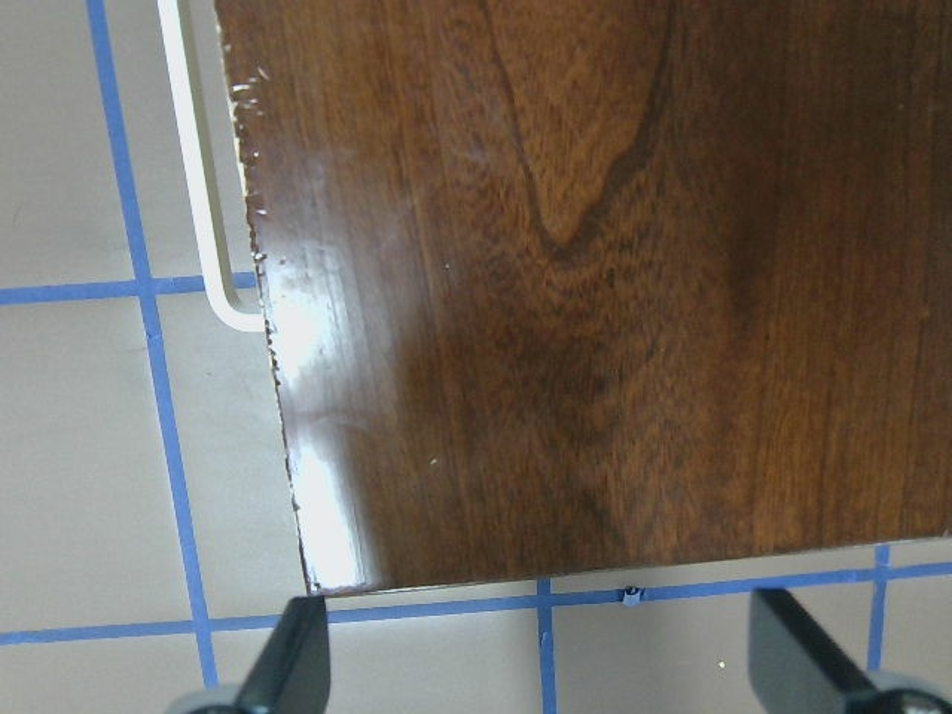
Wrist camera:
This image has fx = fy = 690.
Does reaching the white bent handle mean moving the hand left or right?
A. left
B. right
A
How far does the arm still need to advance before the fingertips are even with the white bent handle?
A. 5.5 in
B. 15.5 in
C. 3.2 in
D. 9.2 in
A
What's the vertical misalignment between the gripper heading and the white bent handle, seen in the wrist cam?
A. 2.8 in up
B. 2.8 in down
A
